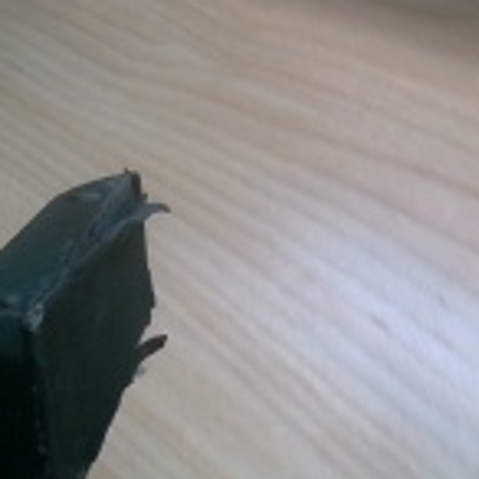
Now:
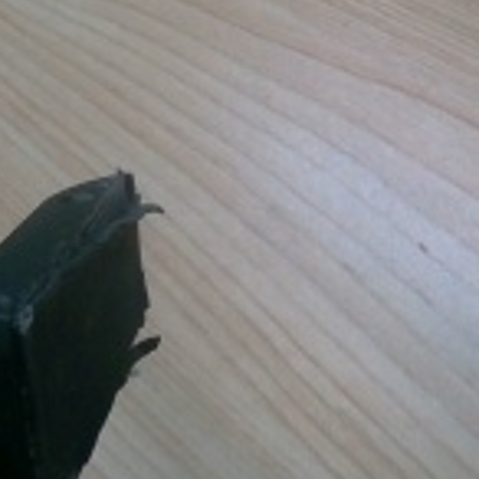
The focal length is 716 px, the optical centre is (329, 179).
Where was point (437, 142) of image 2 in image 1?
[448, 212]
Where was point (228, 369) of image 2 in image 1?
[274, 415]
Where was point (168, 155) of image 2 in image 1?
[208, 232]
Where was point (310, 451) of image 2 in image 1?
out of view
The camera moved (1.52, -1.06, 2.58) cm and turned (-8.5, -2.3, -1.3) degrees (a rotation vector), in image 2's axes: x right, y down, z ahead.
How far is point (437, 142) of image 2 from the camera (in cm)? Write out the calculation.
In image 1: (448, 212)
Lens distortion: small
Without the rotation = (448, 212) rotated by (8.5, 2.3, 1.3) degrees = (479, 108)
Parallax in x = 479 - 437 = 42 px
Pixels from centre = 479 - 329 = 150 px
Depth = (focal length · move right - pixels from centre · move ahead) / parallax = (716 · 1.52 - 150 · 2.58) / 42 = (1088.32 - 387) / 42 = 701.32 / 42 = 16.7 cm
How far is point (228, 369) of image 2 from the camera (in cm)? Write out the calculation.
In image 1: (274, 415)
Lens distortion: small
Without the rotation = (274, 415) rotated by (8.5, 2.3, 1.3) degrees = (300, 301)
Parallax in x = 300 - 228 = 72 px
Pixels from centre = 300 - 329 = -29 px
Depth = (focal length · move right - pixels from centre · move ahead) / parallax = (716 · 1.52 - (-29) · 2.58) / 72 = (1088.32 - (-74.82)) / 72 = 1163.14 / 72 = 16.2 cm
